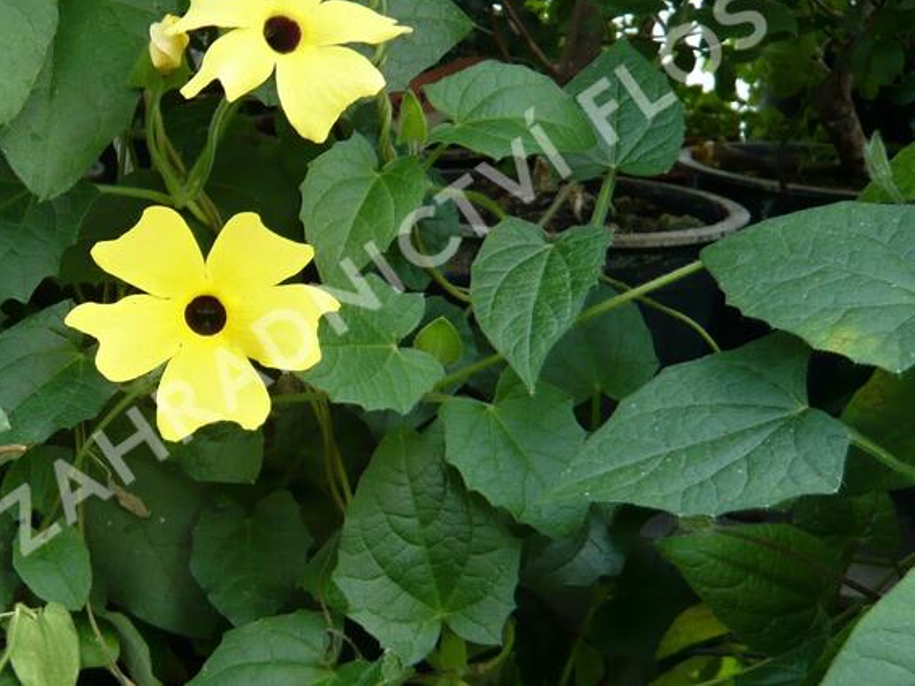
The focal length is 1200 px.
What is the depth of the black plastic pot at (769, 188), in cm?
45.4
